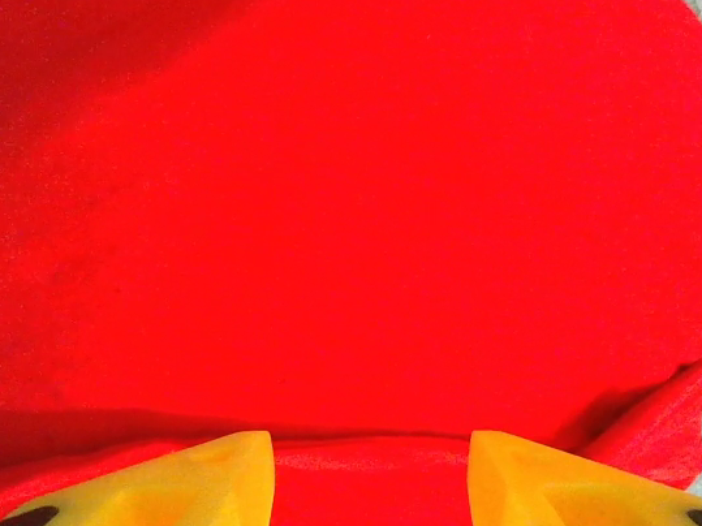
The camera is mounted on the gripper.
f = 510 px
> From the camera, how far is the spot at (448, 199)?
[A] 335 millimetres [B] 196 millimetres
[B]
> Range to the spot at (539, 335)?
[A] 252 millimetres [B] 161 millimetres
[A]
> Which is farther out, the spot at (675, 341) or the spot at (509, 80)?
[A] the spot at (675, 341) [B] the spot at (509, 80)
[A]
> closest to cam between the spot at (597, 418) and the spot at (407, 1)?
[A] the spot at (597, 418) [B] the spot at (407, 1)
[B]
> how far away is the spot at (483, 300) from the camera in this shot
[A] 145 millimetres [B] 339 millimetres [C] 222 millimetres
[C]
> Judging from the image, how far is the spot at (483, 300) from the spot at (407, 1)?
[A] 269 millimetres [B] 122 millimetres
[B]
